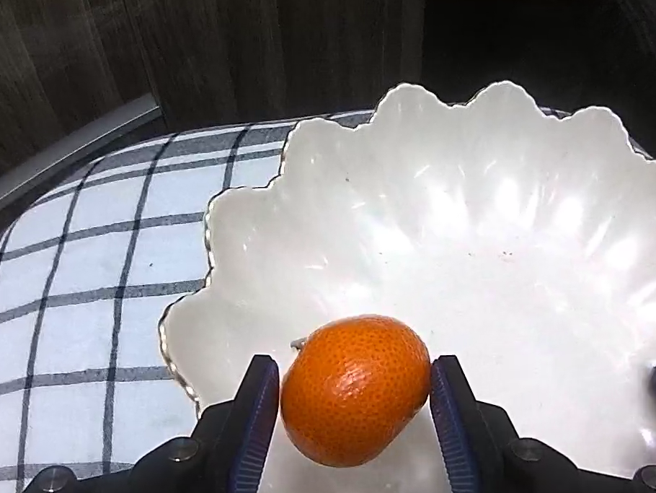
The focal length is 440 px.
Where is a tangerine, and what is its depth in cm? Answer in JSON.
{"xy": [357, 380], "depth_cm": 10.5}
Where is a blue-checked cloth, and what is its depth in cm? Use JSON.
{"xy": [48, 370], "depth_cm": 20.6}
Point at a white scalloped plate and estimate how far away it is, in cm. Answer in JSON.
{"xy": [541, 253], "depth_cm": 24.3}
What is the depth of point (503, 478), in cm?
7.1
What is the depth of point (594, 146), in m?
0.229
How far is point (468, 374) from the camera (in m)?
0.204
